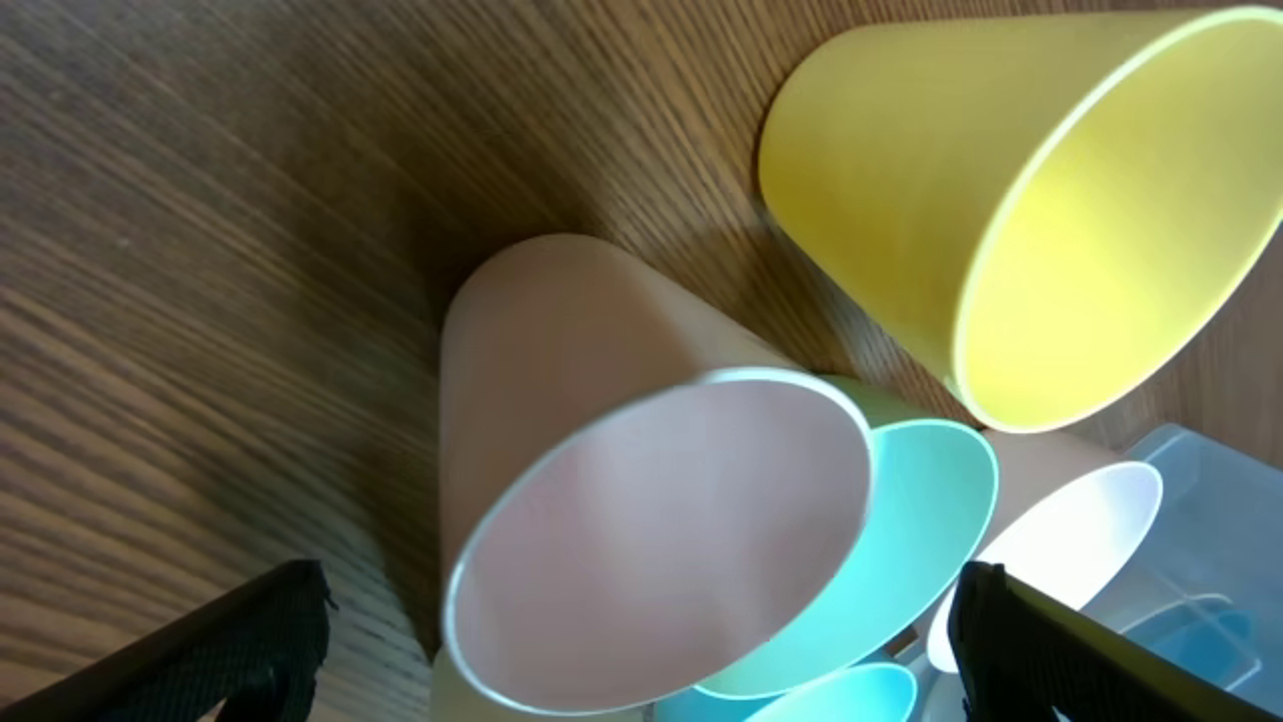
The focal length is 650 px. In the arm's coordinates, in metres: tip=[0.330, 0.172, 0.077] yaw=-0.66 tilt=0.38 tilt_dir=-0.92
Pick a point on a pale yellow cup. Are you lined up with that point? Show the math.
Pale yellow cup: at (1023, 163)
Going straight down, the gripper lands at: (511, 318)
Gap right in the image ≈ 0.062 m
Gap up in the image ≈ 0.056 m
Image right, in the arm's axes = (cos(yaw), sin(yaw)) = (cos(-0.66), sin(-0.66)) = (0.790, -0.613)
Image up, in the arm's axes = (-sin(yaw), cos(yaw)) = (0.613, 0.790)
Move = gap right × image right + gap up × image up = 0.062 × (0.790, -0.613) + 0.056 × (0.613, 0.790) = (0.083, 0.006) m
Goal = tip + move = (0.330, 0.172) + (0.083, 0.006) = (0.413, 0.178) m
Distance to move = √(0.083² + 0.006²) = 0.083 m
Lined up (within 0.02 m)? 0.083 ≥ 0.02, so no
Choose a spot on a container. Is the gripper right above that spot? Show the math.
Container: at (933, 454)
Going straight down, the gripper lands at: (511, 318)
Gap right in the image ≈ 0.132 m
Gap up in the image ≈ -0.062 m
Image right, in the arm's axes = (cos(yaw), sin(yaw)) = (cos(-0.66), sin(-0.66)) = (0.790, -0.613)
Image up, in the arm's axes = (-sin(yaw), cos(yaw)) = (0.613, 0.790)
Move = gap right × image right + gap up × image up = 0.132 × (0.790, -0.613) + (-0.062) × (0.613, 0.790) = (0.066, -0.130) m
Goal = tip + move = (0.330, 0.172) + (0.066, -0.130) = (0.396, 0.042) m
Distance to move = √(0.066² + (-0.130)²) = 0.146 m
Lined up (within 0.02 m)? 0.146 ≥ 0.02, so no
